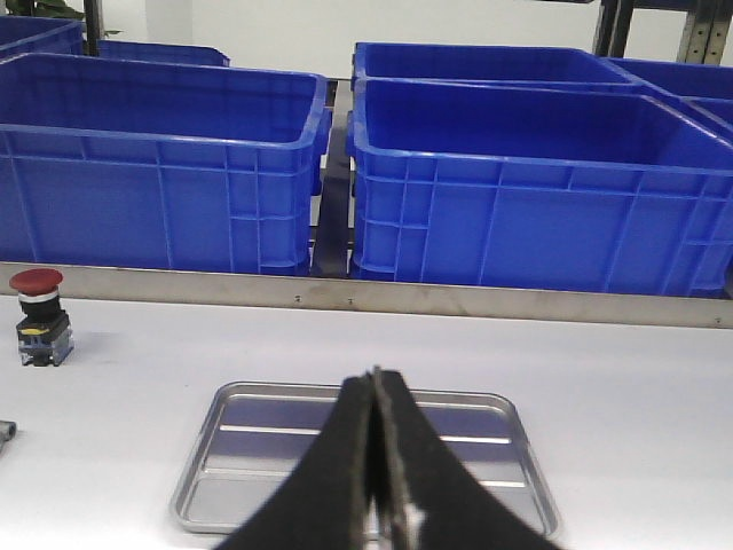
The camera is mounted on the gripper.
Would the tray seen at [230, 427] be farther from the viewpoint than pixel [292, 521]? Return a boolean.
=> true
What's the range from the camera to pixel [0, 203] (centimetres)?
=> 54.9 centimetres
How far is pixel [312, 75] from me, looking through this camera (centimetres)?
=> 75.7 centimetres
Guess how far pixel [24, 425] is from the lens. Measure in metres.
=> 0.399 metres
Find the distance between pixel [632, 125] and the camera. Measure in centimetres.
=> 77.7 centimetres
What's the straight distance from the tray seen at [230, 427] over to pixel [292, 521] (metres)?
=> 0.364 metres
